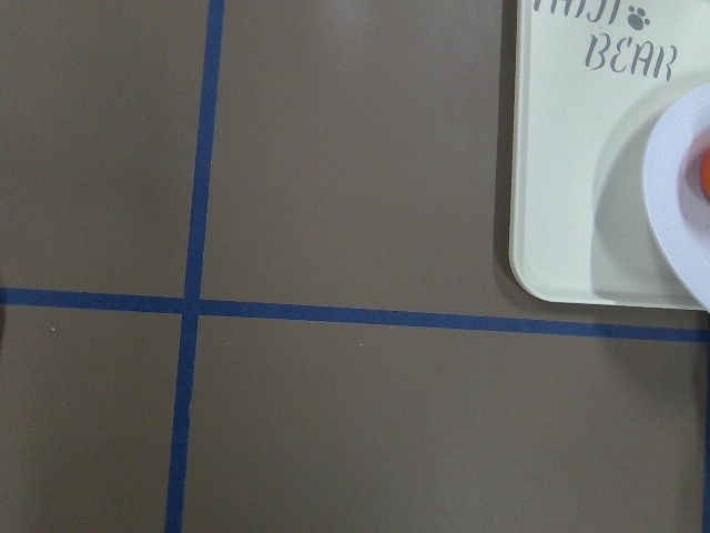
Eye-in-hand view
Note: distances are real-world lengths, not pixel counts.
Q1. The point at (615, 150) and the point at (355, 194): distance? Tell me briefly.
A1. Estimated: 20.5 centimeters.

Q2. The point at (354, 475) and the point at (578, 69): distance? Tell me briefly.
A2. Estimated: 33.8 centimeters.

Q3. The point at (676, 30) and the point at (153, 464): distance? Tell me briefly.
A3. Estimated: 50.1 centimeters.

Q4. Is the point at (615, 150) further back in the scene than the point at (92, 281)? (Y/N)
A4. Y

